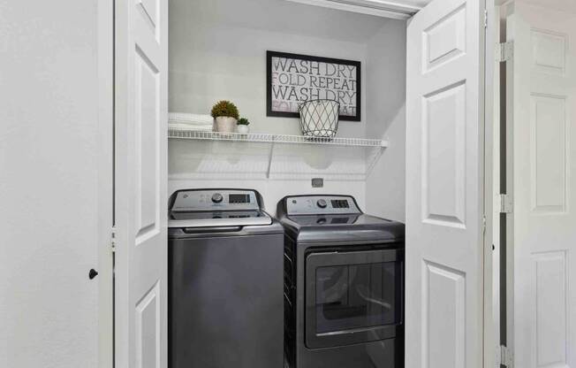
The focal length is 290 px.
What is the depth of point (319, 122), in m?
2.102
